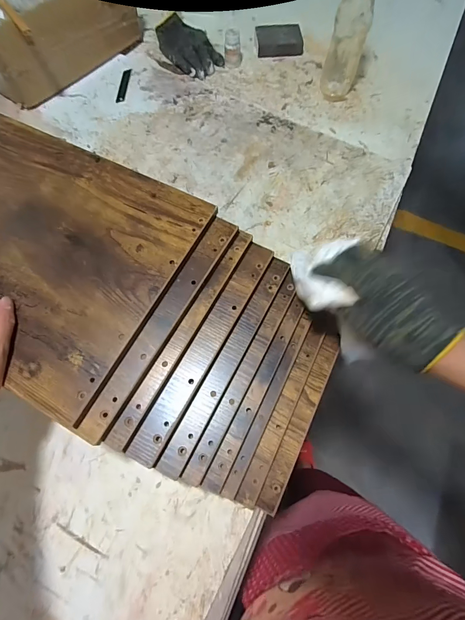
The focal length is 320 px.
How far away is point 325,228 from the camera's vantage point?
523 mm

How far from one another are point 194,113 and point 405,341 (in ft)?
1.867

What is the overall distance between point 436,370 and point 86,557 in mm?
413

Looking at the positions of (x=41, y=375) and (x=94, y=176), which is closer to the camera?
(x=41, y=375)

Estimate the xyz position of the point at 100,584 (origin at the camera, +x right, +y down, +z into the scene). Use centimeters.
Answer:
(-14.1, 29.4, 34.6)

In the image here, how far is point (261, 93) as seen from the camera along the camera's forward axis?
666mm

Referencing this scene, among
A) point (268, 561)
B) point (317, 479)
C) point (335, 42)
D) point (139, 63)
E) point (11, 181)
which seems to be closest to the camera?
point (11, 181)

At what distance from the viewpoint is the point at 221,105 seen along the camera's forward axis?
24.86 inches

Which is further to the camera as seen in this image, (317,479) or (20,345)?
(317,479)

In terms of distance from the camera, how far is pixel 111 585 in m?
0.346

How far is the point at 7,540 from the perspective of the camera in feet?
1.180

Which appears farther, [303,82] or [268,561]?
[303,82]

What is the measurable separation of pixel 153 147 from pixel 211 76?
0.798 ft

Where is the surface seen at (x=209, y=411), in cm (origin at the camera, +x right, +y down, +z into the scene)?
(-2.5, 10.8, 34.3)

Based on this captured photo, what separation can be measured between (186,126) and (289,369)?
49.2cm

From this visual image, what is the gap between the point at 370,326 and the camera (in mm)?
319

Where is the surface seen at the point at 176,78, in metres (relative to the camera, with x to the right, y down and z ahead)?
(-0.115, -0.475, 0.664)

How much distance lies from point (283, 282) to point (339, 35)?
502mm

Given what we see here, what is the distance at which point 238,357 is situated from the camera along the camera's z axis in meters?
0.366

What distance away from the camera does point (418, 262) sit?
144.5cm

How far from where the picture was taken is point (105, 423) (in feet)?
0.996

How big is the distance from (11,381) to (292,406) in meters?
0.300

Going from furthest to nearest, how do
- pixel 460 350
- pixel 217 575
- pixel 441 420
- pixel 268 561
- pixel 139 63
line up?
pixel 441 420 → pixel 139 63 → pixel 268 561 → pixel 217 575 → pixel 460 350
